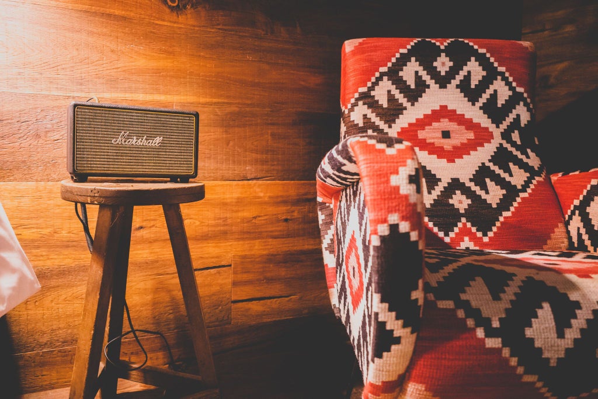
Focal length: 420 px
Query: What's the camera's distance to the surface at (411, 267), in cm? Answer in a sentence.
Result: From where the picture was taken, the surface at (411, 267) is about 58.5 centimeters away.
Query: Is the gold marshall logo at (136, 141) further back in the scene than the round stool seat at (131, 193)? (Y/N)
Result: Y
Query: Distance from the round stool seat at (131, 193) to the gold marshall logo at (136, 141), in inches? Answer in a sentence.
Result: The distance of the gold marshall logo at (136, 141) from the round stool seat at (131, 193) is about 6.8 inches.
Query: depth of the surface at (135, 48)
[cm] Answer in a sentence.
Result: The distance between the lens and the surface at (135, 48) is 118.4 centimeters.
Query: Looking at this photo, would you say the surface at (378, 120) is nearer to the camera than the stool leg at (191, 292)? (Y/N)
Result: N
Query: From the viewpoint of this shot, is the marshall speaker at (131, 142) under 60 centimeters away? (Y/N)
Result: N
